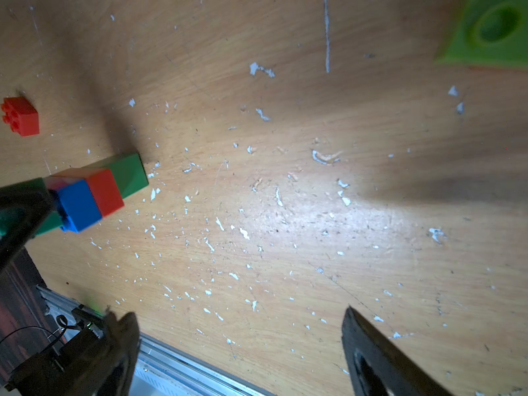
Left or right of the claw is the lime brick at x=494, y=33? It's right for the lime brick at x=494, y=33.
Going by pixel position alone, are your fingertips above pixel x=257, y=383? Yes.
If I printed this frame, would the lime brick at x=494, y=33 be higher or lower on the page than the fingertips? The lime brick at x=494, y=33 is higher in the frame.
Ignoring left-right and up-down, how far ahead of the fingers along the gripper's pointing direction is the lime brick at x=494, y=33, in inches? Roughly 0.4 inches.
